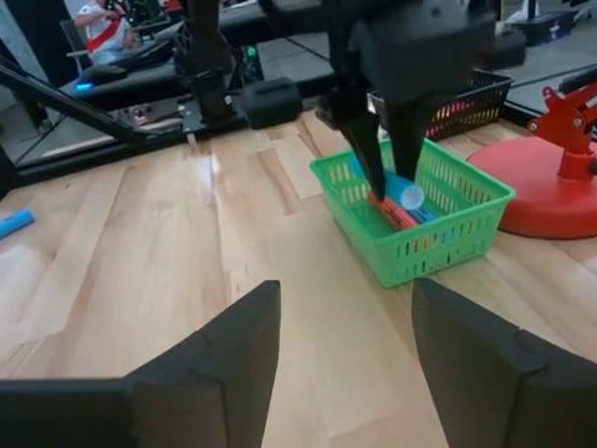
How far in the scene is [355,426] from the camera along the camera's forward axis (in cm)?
22.0

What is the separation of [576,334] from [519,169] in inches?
6.78

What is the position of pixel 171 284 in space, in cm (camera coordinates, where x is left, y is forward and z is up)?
(11.6, 36.9, -5.5)

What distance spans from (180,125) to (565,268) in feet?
2.085

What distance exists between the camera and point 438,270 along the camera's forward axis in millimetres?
308

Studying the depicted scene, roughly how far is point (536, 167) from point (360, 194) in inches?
6.43

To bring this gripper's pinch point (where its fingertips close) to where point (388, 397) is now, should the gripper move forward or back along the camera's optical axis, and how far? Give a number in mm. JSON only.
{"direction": "forward", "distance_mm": 121}

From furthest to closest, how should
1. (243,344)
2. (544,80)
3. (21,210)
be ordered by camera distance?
1. (544,80)
2. (21,210)
3. (243,344)

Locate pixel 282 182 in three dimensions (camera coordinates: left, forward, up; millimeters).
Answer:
(19, 498, 51)

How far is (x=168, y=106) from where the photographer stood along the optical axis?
1.035 m

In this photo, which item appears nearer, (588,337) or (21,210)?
(588,337)

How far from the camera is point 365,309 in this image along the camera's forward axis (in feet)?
0.957

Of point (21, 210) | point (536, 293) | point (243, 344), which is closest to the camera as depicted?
point (243, 344)

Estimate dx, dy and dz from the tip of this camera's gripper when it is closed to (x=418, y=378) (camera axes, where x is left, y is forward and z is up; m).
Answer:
(-0.058, 0.127, -0.073)

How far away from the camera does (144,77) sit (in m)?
1.004

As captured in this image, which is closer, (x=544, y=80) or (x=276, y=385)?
(x=276, y=385)

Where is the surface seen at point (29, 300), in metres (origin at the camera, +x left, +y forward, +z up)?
(0.261, 0.394, -0.074)

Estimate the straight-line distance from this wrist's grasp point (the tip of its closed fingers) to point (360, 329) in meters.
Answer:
0.179

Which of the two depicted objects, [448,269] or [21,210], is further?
[21,210]

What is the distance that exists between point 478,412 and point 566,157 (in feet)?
1.072

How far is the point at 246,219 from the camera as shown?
43.9 centimetres

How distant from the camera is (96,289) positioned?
1.267 ft

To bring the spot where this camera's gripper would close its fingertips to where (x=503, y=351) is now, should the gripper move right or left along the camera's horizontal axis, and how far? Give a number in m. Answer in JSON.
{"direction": "right", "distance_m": 0.020}

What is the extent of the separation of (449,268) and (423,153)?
0.125m

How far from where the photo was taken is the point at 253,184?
50.9 cm

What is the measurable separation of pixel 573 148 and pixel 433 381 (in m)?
0.314

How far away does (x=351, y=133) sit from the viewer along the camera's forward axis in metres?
0.263
